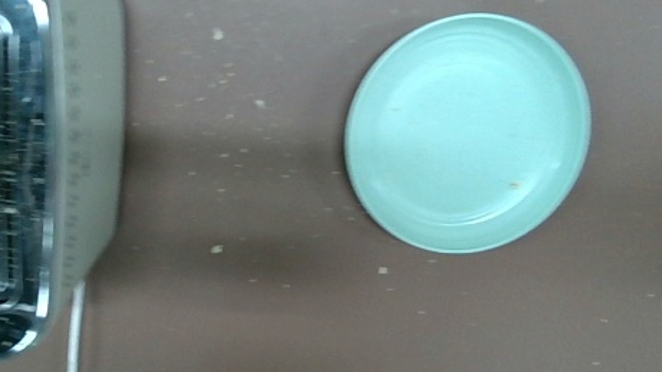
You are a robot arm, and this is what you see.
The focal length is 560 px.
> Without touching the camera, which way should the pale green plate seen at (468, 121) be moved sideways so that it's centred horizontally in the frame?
left
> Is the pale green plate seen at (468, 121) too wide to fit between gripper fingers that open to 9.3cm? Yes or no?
yes
